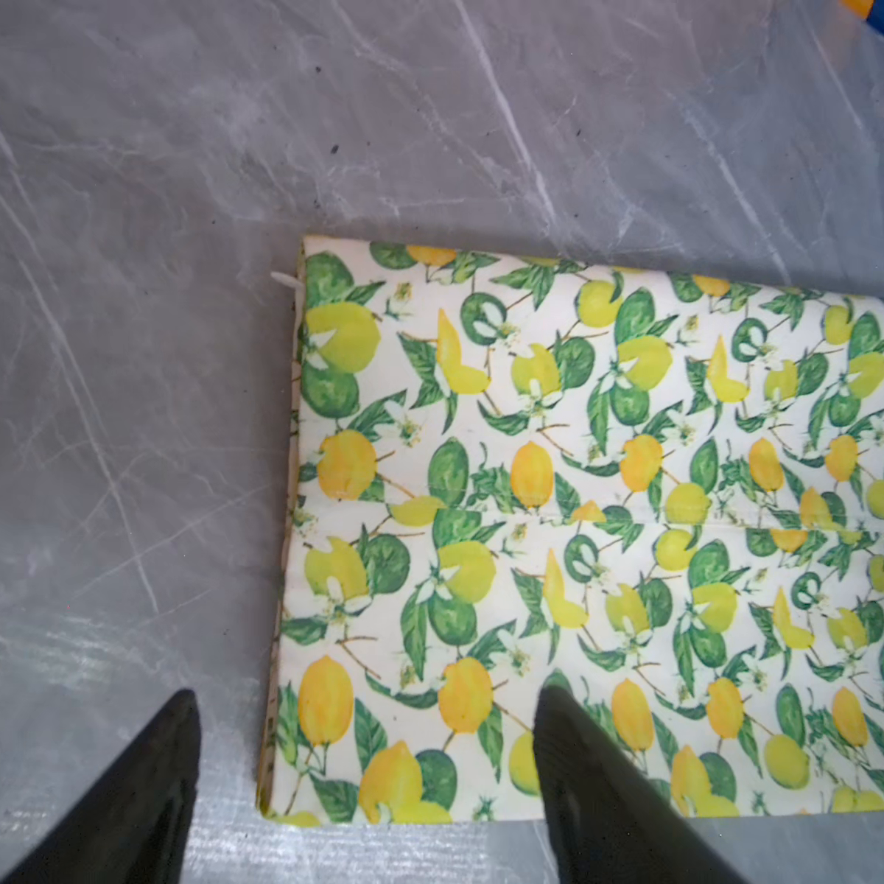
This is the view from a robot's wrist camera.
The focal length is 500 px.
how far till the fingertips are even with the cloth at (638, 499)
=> 11.5 centimeters
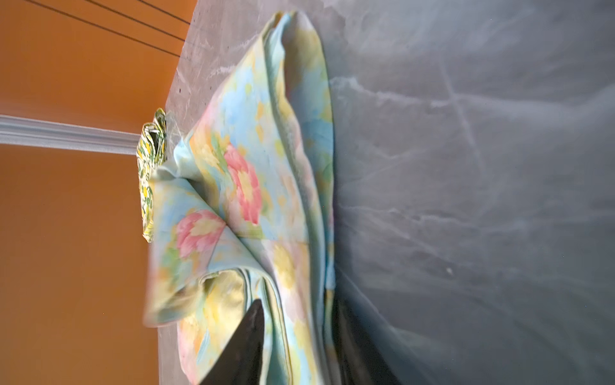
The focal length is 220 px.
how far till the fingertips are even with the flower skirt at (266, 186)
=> 4.2 centimeters
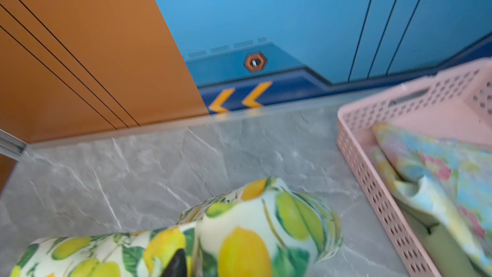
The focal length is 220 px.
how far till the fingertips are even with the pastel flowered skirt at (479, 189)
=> 18.7 centimeters
